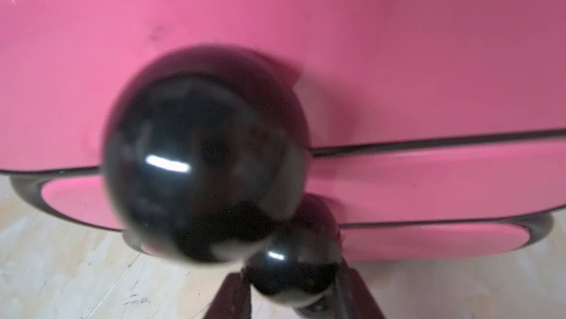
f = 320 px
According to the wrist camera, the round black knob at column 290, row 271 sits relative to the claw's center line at 0.014 m up.
